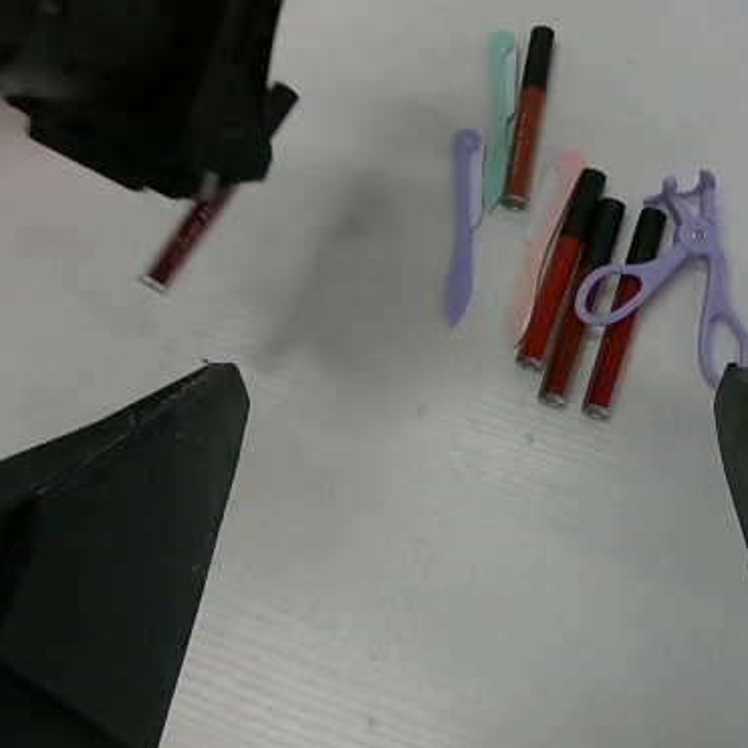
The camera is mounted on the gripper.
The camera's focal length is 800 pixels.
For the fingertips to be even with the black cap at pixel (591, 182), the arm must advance 0.206 m.
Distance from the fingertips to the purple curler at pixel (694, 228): 0.246 m.
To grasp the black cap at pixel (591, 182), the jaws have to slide right.
